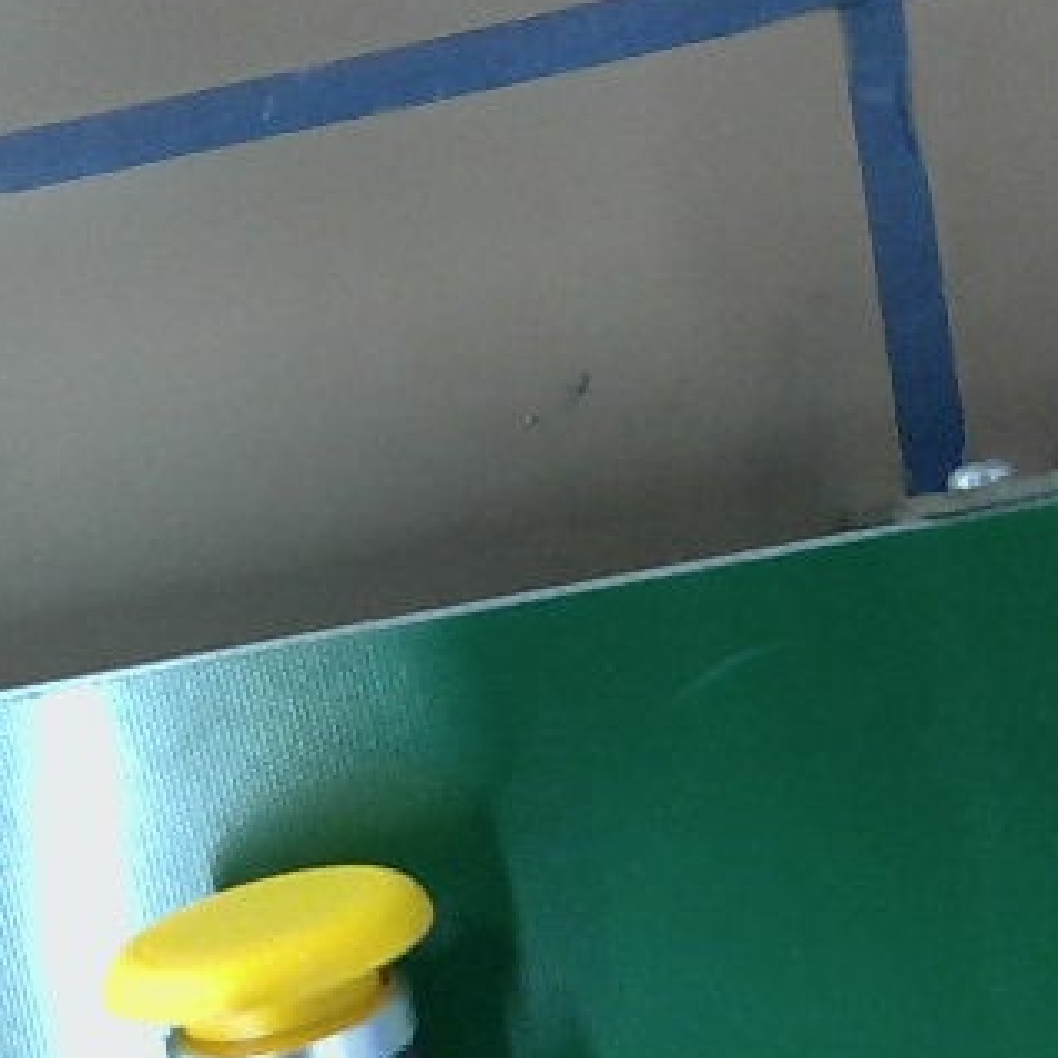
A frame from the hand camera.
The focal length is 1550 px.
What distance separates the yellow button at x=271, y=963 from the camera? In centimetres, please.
17.5 cm.
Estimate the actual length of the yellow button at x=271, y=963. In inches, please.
1.5 in.
